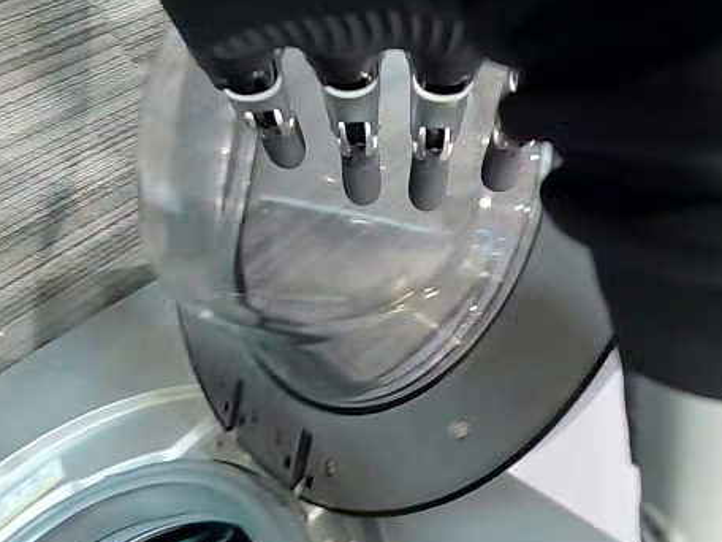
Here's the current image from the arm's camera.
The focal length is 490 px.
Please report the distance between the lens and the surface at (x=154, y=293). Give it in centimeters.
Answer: That's 62 cm.
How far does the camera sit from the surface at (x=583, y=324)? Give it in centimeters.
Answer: Somewhere near 22 cm.
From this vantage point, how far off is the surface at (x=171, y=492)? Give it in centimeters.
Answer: 44 cm or so.
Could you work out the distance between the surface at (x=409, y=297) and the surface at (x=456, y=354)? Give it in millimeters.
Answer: About 46 mm, straight-line.
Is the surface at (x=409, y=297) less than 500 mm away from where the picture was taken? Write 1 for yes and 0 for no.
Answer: 1
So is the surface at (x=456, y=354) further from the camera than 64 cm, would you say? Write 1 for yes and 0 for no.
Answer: 0
